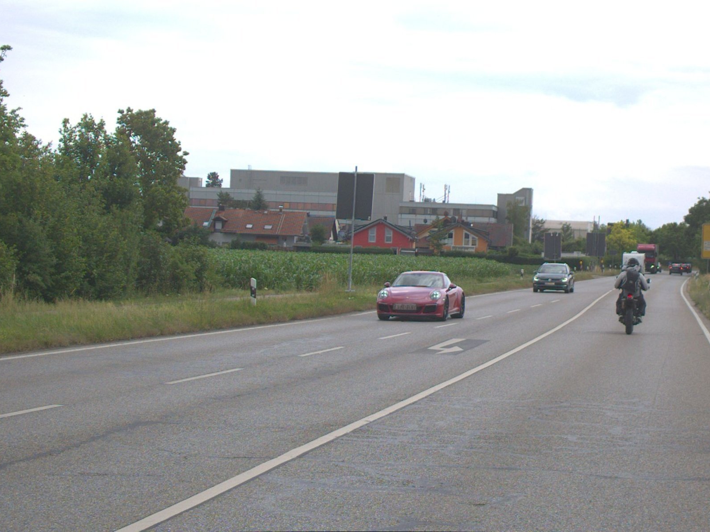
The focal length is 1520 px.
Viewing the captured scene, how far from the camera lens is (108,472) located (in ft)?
34.3

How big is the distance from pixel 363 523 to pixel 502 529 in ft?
2.61

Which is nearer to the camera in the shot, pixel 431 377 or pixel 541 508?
pixel 541 508

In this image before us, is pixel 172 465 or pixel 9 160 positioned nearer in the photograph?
pixel 172 465

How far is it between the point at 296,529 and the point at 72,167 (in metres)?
36.8

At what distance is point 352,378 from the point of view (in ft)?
63.1

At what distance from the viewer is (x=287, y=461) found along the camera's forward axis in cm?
1119

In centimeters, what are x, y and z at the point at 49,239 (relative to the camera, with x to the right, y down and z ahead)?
(-835, -72, 4156)

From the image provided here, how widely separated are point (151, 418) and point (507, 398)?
477cm

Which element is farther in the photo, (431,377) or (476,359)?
(476,359)

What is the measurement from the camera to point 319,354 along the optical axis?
23783 millimetres

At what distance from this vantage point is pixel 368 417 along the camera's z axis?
1438 cm

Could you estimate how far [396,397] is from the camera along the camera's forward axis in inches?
652

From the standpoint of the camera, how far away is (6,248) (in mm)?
39210

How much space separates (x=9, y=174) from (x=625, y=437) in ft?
98.7

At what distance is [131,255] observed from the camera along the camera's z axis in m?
46.1

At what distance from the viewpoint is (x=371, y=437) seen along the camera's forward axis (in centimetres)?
1285

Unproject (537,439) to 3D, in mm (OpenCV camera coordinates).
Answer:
(1564, 1478, 13039)

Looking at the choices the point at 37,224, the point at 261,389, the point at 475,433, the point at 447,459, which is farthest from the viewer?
the point at 37,224

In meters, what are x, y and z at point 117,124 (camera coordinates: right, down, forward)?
(-7.95, -4.72, 50.88)

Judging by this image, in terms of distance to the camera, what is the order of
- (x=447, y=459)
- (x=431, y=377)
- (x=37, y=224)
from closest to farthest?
(x=447, y=459)
(x=431, y=377)
(x=37, y=224)

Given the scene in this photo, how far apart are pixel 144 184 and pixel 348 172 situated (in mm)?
6856

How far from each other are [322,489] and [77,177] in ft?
134
